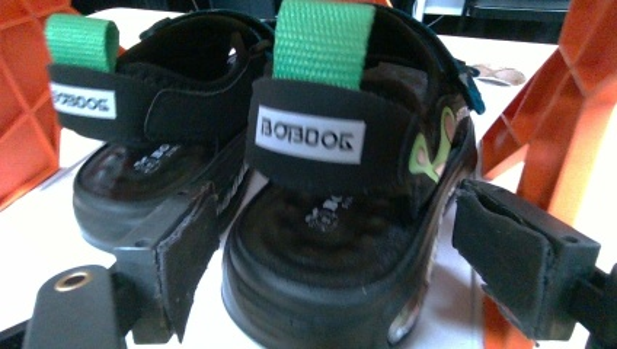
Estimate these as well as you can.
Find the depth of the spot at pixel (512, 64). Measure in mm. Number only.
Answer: 288
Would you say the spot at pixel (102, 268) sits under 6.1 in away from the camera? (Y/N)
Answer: Y
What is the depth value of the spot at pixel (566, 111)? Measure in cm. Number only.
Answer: 8.7
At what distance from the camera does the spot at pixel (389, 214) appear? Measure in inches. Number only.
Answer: 4.0
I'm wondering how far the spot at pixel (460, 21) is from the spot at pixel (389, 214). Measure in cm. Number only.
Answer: 176.6
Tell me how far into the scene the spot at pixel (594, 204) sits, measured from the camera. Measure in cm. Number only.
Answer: 16.4
